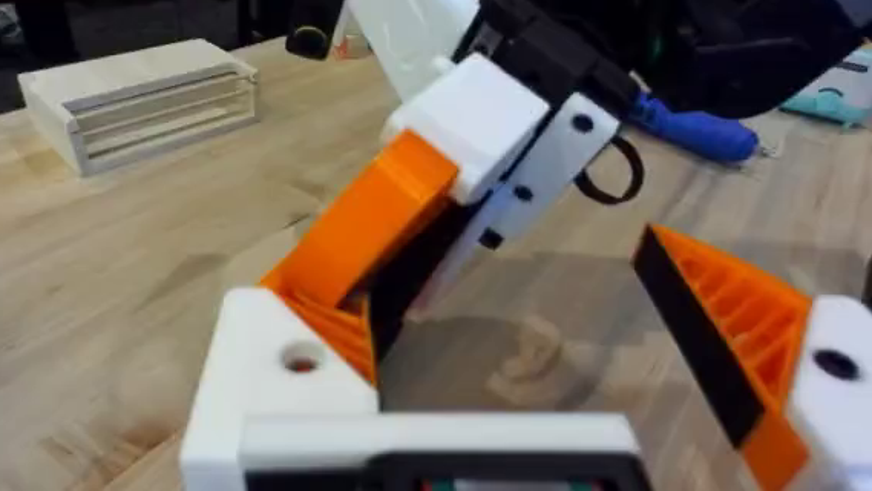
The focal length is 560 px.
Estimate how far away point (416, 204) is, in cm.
14.8
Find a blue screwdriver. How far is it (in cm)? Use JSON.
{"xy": [690, 129], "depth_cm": 60.1}
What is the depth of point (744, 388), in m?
0.12
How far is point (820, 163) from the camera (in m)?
0.63
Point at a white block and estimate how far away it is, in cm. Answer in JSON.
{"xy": [140, 92], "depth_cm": 50.6}
